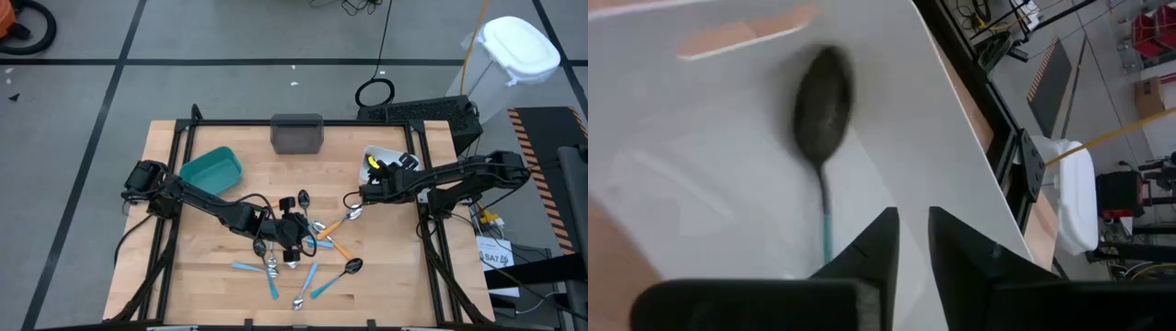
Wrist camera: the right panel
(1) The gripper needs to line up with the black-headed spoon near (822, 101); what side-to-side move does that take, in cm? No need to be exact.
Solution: 4 cm left
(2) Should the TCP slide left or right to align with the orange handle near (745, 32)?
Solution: left
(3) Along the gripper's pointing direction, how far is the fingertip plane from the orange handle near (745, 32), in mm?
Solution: about 88 mm
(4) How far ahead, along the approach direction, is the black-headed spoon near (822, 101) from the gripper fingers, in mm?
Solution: about 66 mm
